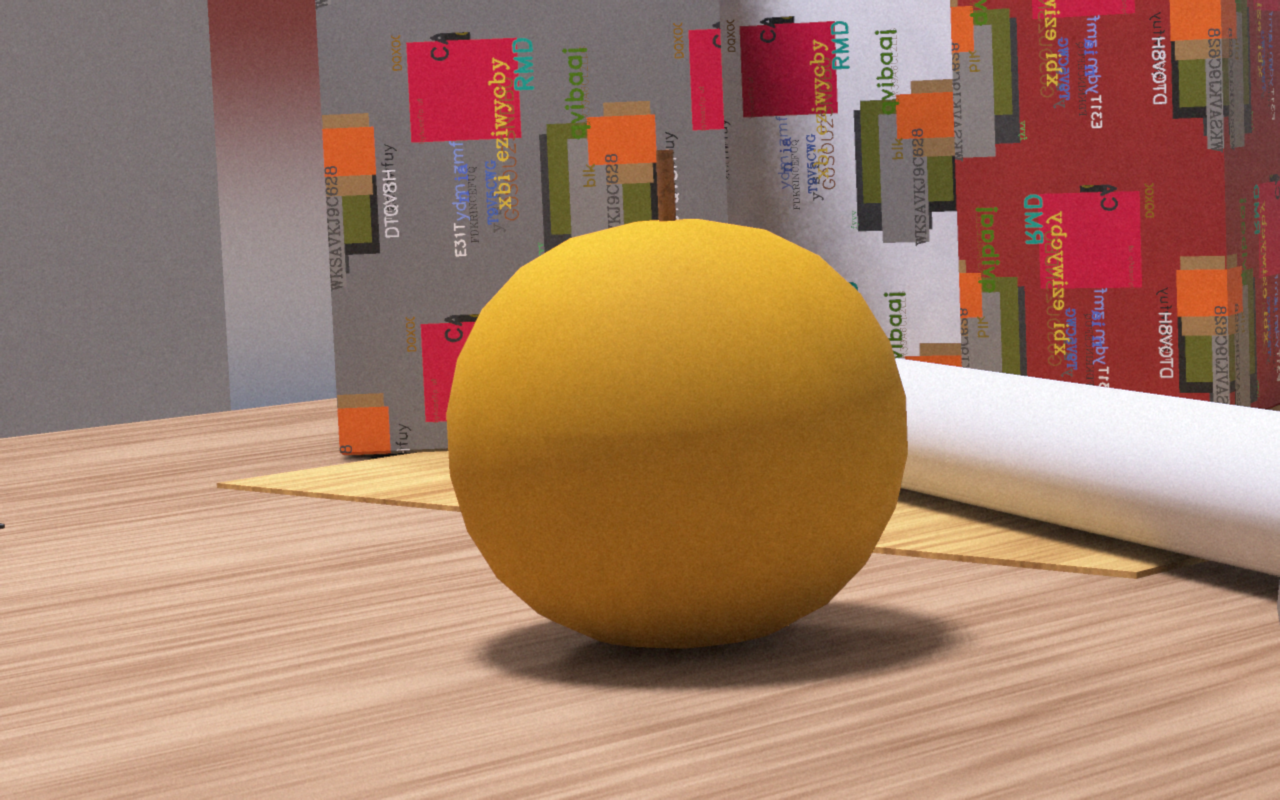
farther object (the spot at pixel (1224, 175) | the spot at pixel (637, 498)) - The spot at pixel (1224, 175).
the spot at pixel (637, 498) to the spot at pixel (356, 42) straight line - 30 centimetres.
more distant: the spot at pixel (486, 513) or the spot at pixel (620, 221) - The spot at pixel (620, 221).
deeper object, the spot at pixel (615, 285) vs the spot at pixel (406, 144) - The spot at pixel (406, 144).
3D distance between the spot at pixel (406, 144) and the spot at pixel (615, 285) - 27 centimetres.
depth at the spot at pixel (356, 42) - 65 centimetres.
true distance the spot at pixel (1224, 175) to the spot at pixel (486, 513) - 29 centimetres.
